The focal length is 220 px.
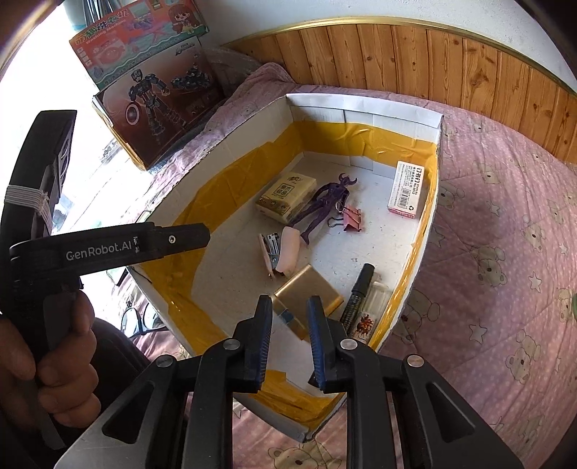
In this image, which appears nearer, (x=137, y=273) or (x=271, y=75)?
(x=137, y=273)

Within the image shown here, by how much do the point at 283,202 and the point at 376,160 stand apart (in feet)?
0.489

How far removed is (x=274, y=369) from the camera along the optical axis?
7.88 inches

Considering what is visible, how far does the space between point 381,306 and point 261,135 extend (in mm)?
258

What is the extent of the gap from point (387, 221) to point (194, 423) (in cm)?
27.4

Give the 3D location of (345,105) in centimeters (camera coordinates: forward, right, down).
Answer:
(23.9, 7.4, -17.9)

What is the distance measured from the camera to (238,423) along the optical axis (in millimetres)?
173

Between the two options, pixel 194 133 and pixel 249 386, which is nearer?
pixel 249 386

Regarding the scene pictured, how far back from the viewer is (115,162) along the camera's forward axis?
121.59 inches

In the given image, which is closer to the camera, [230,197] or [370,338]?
[370,338]

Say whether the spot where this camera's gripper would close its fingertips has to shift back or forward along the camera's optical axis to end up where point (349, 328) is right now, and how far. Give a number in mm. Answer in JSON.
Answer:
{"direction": "forward", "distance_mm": 65}

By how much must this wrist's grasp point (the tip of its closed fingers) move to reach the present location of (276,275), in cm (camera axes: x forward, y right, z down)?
(13.0, -1.5, -0.1)

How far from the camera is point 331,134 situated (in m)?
0.292

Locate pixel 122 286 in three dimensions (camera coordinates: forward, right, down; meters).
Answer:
(0.330, -0.317, 0.081)

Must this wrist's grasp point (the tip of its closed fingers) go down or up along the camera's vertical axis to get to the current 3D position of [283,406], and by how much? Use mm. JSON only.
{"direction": "down", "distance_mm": 51}

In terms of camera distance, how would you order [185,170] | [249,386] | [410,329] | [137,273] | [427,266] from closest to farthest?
1. [249,386]
2. [137,273]
3. [410,329]
4. [427,266]
5. [185,170]

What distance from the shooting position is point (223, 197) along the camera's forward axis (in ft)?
0.874

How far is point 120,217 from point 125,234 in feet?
1.849

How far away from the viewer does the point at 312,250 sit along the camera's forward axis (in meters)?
0.265

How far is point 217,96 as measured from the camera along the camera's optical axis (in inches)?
27.61

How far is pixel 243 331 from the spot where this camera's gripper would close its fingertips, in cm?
4.5

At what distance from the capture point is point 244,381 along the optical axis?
0.212 feet

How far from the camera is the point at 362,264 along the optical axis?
0.782 ft

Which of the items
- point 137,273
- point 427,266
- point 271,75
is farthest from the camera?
point 271,75

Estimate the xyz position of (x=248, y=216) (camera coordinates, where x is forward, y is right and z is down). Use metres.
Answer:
(0.318, -0.058, -0.041)

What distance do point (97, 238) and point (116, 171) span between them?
436.7 cm

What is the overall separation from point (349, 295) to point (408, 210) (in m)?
0.128
